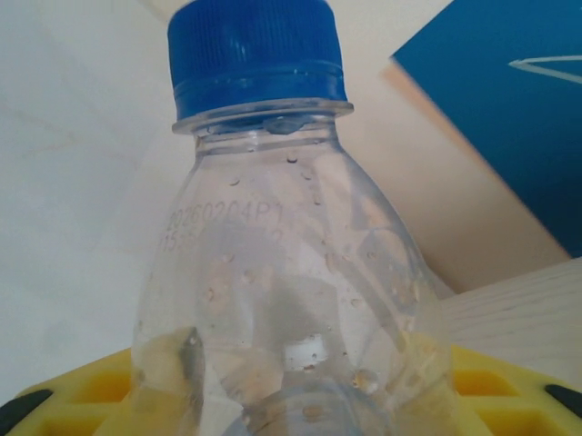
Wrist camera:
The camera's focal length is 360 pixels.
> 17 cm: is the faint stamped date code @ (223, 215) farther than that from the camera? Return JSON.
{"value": false}
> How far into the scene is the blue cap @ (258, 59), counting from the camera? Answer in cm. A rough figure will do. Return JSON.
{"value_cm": 8}
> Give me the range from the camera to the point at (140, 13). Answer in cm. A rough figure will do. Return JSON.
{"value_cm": 31}
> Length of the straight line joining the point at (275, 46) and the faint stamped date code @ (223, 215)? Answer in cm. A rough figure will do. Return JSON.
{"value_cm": 4}
